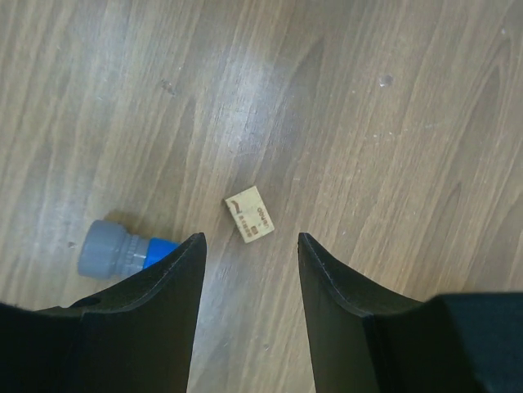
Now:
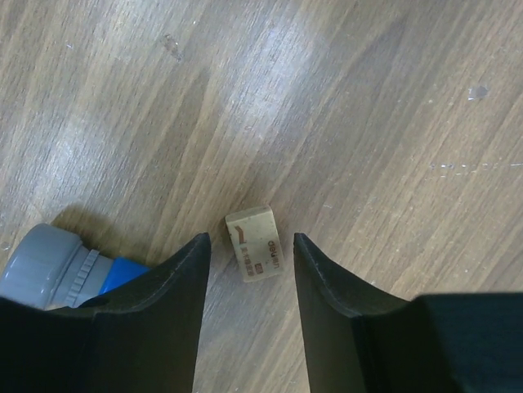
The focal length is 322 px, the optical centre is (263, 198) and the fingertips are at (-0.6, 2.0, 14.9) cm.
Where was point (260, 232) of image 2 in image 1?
[250, 202]
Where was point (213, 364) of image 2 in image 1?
[235, 318]
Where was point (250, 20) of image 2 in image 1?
[216, 59]
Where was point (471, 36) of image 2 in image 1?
[370, 43]
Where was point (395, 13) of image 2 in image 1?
[314, 38]
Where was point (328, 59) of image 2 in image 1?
[275, 76]
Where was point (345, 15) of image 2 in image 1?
[280, 45]
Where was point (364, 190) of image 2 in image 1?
[321, 163]
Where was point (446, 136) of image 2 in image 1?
[371, 114]
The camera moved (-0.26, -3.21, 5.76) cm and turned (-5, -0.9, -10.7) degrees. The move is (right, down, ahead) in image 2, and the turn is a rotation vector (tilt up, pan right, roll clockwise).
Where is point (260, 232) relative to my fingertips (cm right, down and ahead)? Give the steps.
Match in image 1: (250, 202)
Lens distortion: small
With the camera's turn undone = (250, 202) rotated by (5, 0.9, 10.7) degrees = (257, 172)
Disparity in y = 172 − 232 = -60 px
Pixels from centre = 172 − 198 = -26 px
Depth = (focal length × move down − pixels from centre × move ahead) ÷ disparity = (322 × (-3.21) − (-26) × 5.76) ÷ (-60) = (-1033.62 − (-149.76)) ÷ (-60) = -883.86 ÷ (-60) = 14.7 cm
Right of the camera = (x − centre x) × depth ÷ focal length = (260 − 263) × 14.7 ÷ 322 = -0.1 cm
Down from the camera = (y − centre y) × depth ÷ focal length = (232 − 198) × 14.7 ÷ 322 = 1.6 cm
Offset = (right, down, depth) − fingertips = (-0.1, 1.6, 14.7) − (-0.6, 2.0, 14.9) = (0.5, -0.4, -0.2) cm
Between the fingers? yes
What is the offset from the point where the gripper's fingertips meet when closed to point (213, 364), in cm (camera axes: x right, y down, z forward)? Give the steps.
Match in image 1: (235, 318)
Lens distortion: small
With the camera's turn undone = (235, 318) rotated by (5, 0.9, 10.7) degrees = (222, 280)
Disparity in y = 280 − 364 = -84 px
Pixels from centre = 280 − 198 = 82 px
Depth = (focal length × move down − pixels from centre × move ahead) ÷ disparity = (322 × (-3.21) − 82 × 5.76) ÷ (-84) = (-1033.62 − 472.32) ÷ (-84) = -1505.94 ÷ (-84) = 17.9 cm
Right of the camera = (x − centre x) × depth ÷ focal length = (213 − 263) × 17.9 ÷ 322 = -2.8 cm
Down from the camera = (y − centre y) × depth ÷ focal length = (364 − 198) × 17.9 ÷ 322 = 9.2 cm
Offset = (right, down, depth) − fingertips = (-2.8, 9.2, 17.9) − (-0.6, 2.0, 14.9) = (-2.2, 7.2, 3.0) cm
Between the fingers? no
